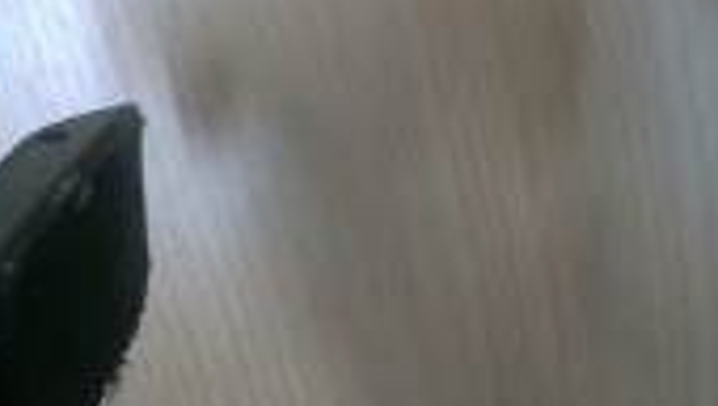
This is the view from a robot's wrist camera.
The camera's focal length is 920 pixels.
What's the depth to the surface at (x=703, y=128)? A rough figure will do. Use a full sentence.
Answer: In this image, the depth of the surface at (x=703, y=128) is roughly 13 centimetres.
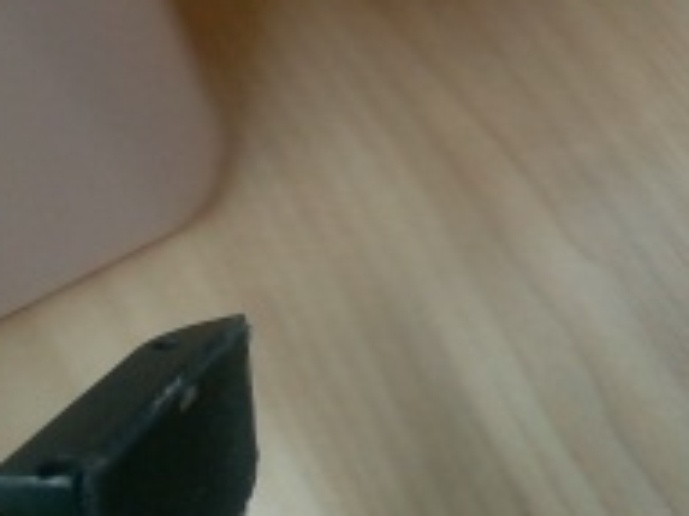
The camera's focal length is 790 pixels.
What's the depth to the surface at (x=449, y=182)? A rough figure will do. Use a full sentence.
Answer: In this image, the depth of the surface at (x=449, y=182) is roughly 19 centimetres.
